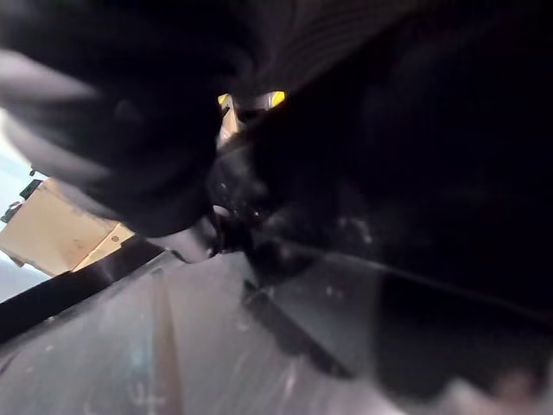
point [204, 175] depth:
0.066 m
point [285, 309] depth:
0.072 m
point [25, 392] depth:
0.095 m
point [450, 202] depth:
0.061 m
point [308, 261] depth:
0.084 m
